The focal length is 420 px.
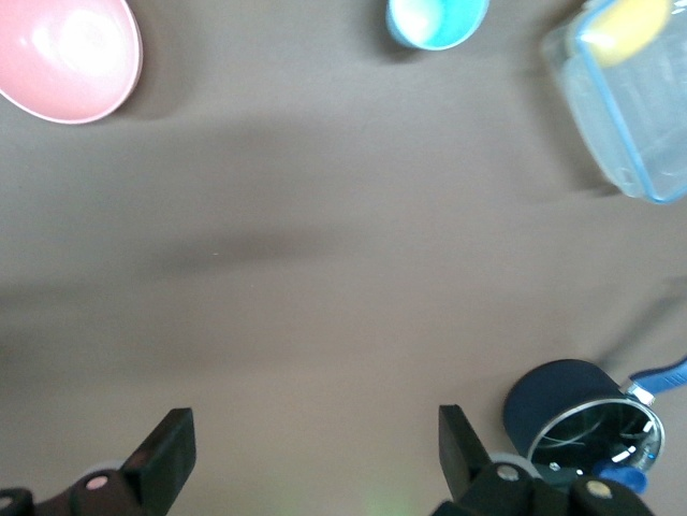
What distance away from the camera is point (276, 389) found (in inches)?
21.32

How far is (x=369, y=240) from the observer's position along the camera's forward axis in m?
0.476

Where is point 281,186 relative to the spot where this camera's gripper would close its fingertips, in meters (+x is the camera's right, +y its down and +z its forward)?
(-0.058, -0.138, 0.284)

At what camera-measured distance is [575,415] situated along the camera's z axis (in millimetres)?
536

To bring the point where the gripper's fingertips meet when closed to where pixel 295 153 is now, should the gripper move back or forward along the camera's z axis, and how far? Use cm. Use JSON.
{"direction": "forward", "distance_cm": 27.2}

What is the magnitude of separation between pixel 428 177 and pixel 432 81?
98 millimetres

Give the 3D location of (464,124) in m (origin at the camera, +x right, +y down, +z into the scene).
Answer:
(0.125, -0.143, 0.437)

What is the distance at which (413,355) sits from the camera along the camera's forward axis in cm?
53.7

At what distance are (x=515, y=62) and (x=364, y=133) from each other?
0.553 feet

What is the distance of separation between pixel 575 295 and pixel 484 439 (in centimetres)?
24.5

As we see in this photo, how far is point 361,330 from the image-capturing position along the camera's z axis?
51.8 centimetres

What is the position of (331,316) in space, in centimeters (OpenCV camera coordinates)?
(-1.8, 6.9, 50.8)

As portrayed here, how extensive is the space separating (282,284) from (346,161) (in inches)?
6.26

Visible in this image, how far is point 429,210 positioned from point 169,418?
380mm

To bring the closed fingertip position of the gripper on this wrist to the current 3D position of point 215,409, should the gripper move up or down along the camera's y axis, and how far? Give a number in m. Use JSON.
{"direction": "down", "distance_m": 0.137}

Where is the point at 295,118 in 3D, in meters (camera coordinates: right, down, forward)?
(-0.051, -0.144, 0.423)

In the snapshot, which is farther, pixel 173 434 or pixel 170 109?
pixel 170 109

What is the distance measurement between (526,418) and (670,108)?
0.379 meters

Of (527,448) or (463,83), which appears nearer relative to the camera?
(463,83)

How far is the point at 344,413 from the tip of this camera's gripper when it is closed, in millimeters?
426

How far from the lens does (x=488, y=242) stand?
1.599 ft

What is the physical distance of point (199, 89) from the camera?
40.8 cm

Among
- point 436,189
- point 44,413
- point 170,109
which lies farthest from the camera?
point 44,413

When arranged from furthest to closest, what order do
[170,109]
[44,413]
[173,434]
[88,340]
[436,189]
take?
[44,413], [88,340], [436,189], [170,109], [173,434]

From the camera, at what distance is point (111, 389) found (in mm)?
525

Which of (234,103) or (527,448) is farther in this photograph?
(527,448)

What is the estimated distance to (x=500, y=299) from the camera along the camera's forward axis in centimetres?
51.6
